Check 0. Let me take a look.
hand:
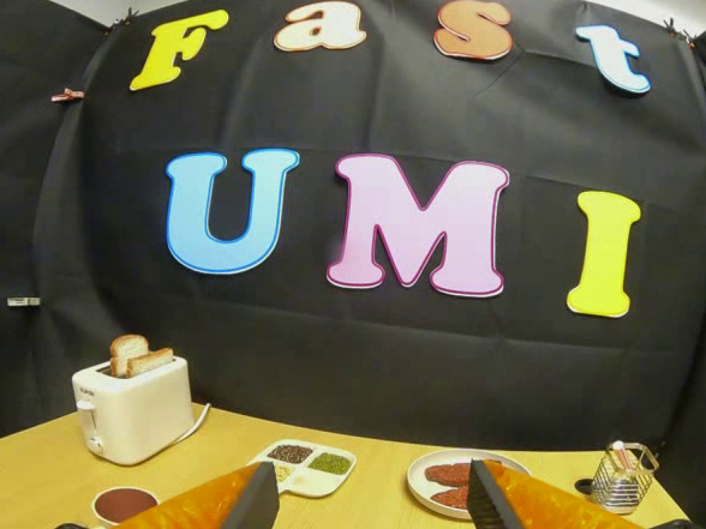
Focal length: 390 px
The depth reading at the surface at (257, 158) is 33.1 in.
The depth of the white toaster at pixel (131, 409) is 19.3 in.
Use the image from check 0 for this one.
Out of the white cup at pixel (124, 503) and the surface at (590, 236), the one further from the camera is the surface at (590, 236).
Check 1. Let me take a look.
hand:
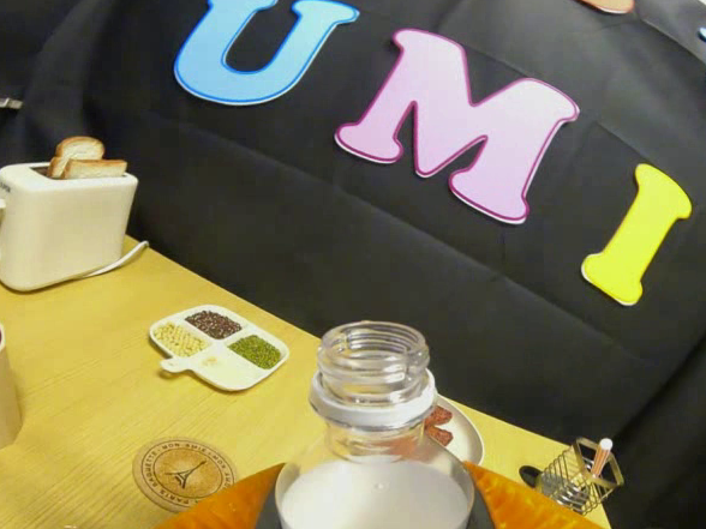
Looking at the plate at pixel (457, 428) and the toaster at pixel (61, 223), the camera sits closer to the toaster.
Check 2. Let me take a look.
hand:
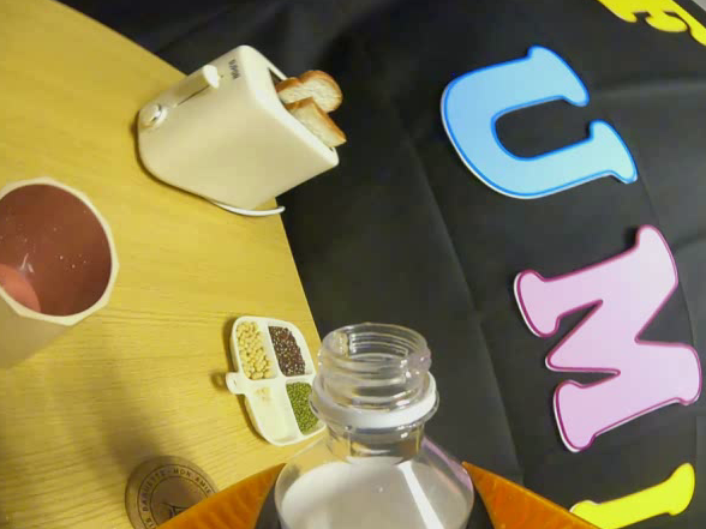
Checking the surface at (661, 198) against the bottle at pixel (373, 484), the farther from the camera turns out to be the surface at (661, 198).
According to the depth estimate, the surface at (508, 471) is 21.3 in from the camera.
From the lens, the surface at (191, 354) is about 13.1 in away.
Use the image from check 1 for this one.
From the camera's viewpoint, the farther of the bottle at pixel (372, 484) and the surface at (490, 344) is the surface at (490, 344).
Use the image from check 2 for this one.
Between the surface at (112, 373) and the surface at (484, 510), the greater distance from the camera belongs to the surface at (112, 373).
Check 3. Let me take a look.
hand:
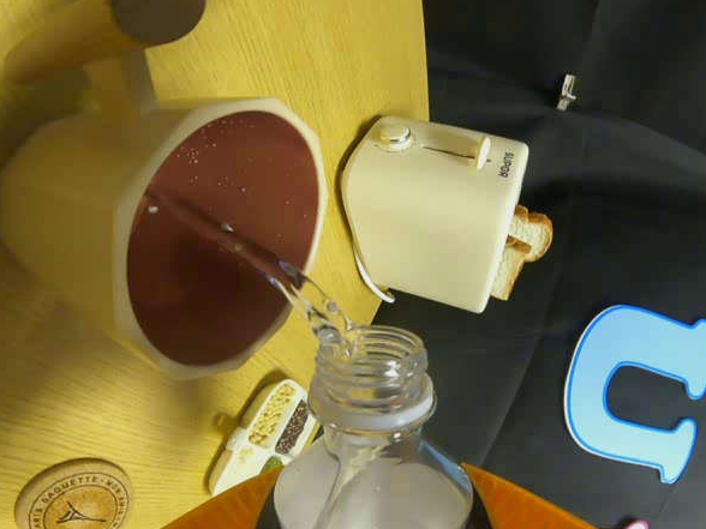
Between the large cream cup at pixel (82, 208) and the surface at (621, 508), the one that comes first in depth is the large cream cup at pixel (82, 208).
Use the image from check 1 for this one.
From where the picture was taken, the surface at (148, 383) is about 14.1 in away.
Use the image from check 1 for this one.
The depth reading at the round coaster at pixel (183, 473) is 10.4 in.
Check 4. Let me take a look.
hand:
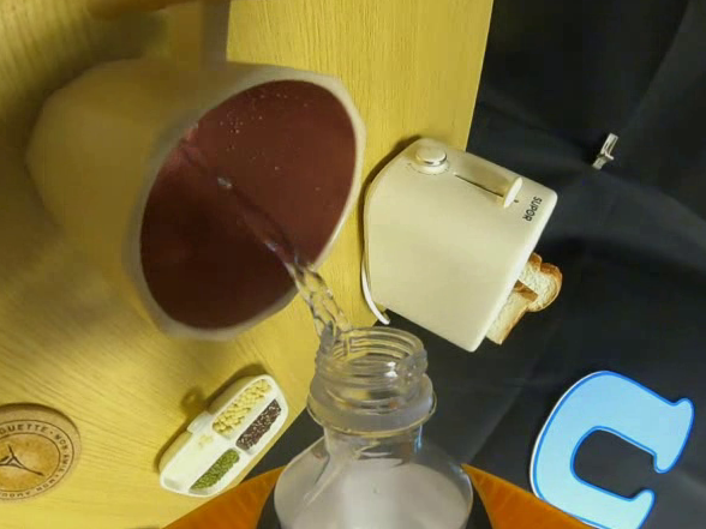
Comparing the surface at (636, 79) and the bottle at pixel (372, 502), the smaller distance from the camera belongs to the bottle at pixel (372, 502).
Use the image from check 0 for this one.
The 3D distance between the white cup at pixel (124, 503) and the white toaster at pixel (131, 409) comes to 8.8 in.
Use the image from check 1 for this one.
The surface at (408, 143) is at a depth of 24.2 in.
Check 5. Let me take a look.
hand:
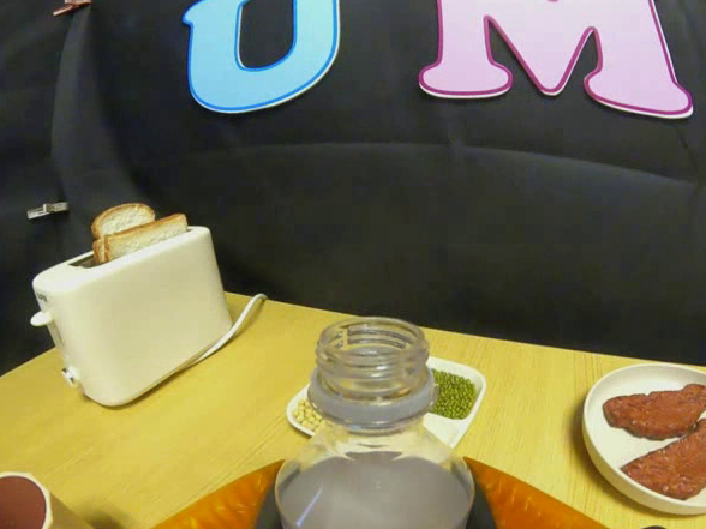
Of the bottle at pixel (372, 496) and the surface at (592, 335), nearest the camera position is the bottle at pixel (372, 496).
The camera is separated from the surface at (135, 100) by 26.0 in.
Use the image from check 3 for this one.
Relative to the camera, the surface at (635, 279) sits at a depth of 22.8 in.
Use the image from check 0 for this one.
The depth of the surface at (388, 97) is 32.2 in.
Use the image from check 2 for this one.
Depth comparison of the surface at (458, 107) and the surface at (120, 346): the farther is the surface at (458, 107).
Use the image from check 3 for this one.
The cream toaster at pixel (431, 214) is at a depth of 12.5 in.
